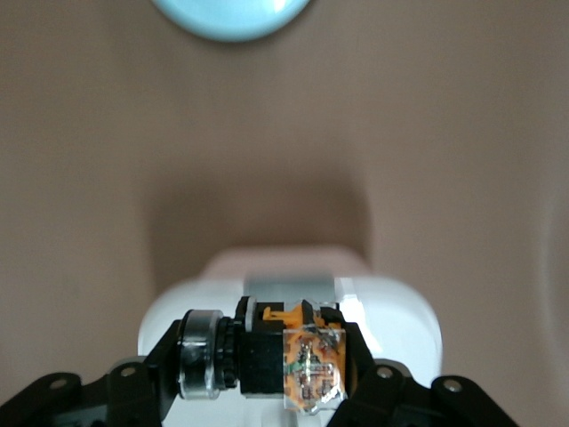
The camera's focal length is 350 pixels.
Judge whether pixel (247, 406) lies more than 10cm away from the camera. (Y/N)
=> Y.
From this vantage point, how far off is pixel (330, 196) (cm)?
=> Approx. 38.8cm.
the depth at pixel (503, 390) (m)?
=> Approx. 0.459m.
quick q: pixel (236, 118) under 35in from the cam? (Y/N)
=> Y.
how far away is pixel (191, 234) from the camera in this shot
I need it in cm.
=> Approx. 39.8cm.
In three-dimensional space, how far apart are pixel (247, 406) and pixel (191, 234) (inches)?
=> Approx. 7.7in.
